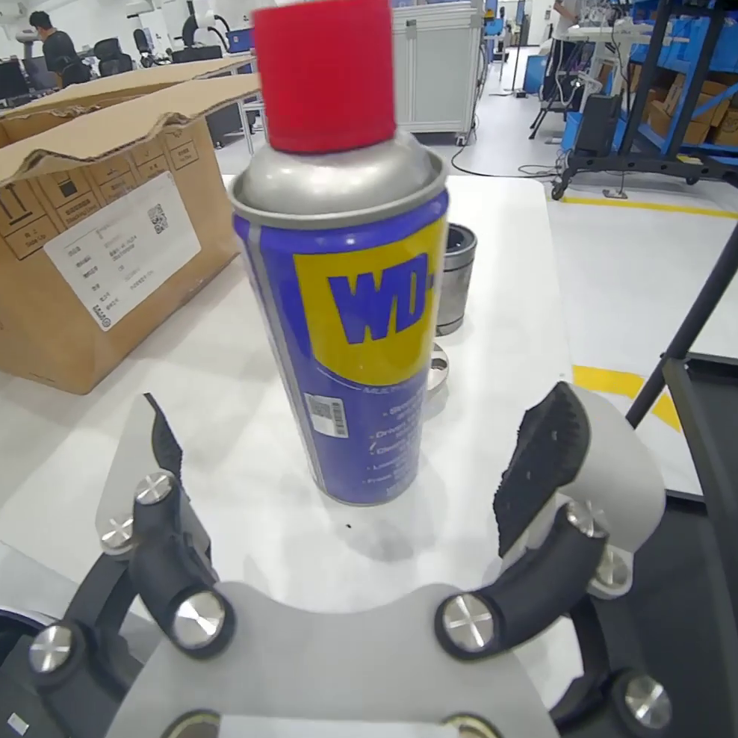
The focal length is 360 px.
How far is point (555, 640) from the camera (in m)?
0.145
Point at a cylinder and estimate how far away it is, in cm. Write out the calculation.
Location: (457, 276)
Opposite edges: (449, 333), (463, 226)
Span in the image = √((463 − 449)² + (333 − 226)²) = 108 px
Real span ≈ 7.9 cm
Depth = focal length × real span / span in the image = 360 × 7.9 / 108 = 26.3 cm
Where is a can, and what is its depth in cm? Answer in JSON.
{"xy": [346, 293], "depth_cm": 10.0}
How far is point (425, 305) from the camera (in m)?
0.114
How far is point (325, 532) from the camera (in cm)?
18.8
